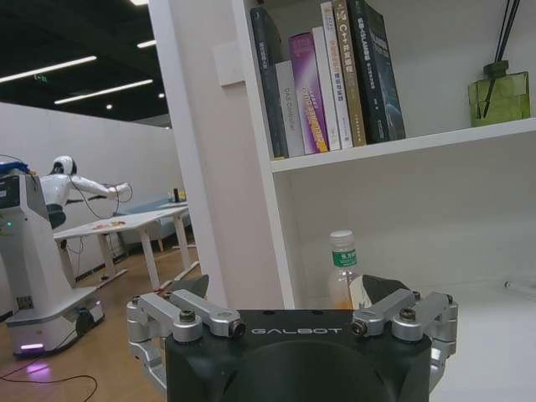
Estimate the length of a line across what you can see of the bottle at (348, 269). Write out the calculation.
Real span ≈ 4.1 cm
Edges: (334, 269), (358, 269)
Apparent span = 358 - 334 = 24 px
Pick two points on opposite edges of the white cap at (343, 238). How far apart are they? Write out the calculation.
Real span ≈ 4.1 cm
Edges: (330, 238), (353, 238)
Apparent span = 353 - 330 = 23 px
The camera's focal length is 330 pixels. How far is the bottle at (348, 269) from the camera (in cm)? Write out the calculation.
Distance from the camera = focal length · real span / apparent span = 330 · 4.1 / 24 = 56.4 cm
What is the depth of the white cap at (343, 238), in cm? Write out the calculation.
Distance from the camera = focal length · real span / apparent span = 330 · 4.1 / 23 = 58.8 cm
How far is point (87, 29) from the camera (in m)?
5.121
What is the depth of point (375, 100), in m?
0.541
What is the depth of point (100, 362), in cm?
216.3
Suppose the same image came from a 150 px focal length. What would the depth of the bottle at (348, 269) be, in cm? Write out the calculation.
Distance from the camera = focal length · real span / apparent span = 150 · 4.1 / 24 = 25.6 cm
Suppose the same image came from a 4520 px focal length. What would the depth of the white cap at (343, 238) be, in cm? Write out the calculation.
Distance from the camera = focal length · real span / apparent span = 4520 · 4.1 / 23 = 805.7 cm
